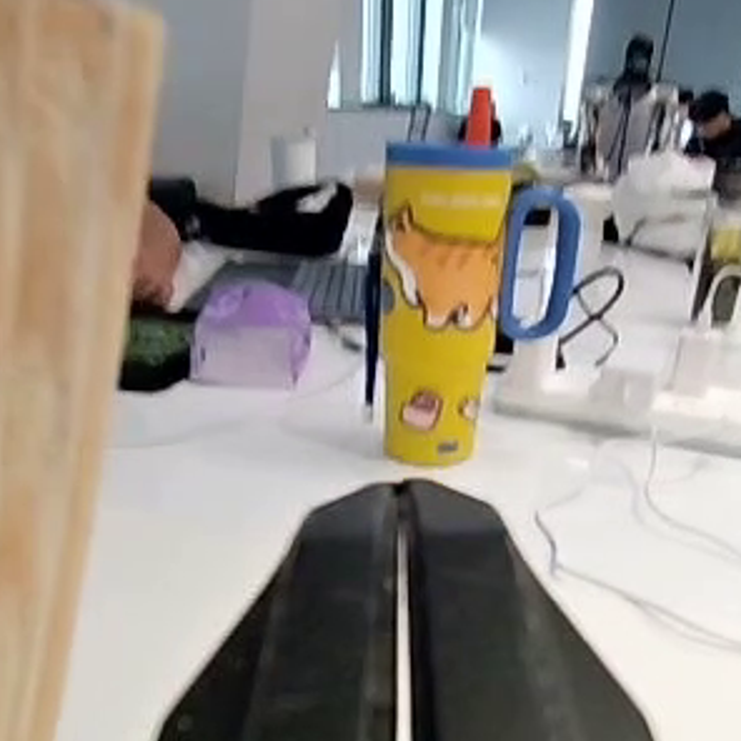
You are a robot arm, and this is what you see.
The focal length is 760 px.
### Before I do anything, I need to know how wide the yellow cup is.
7.6 cm

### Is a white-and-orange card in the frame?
no

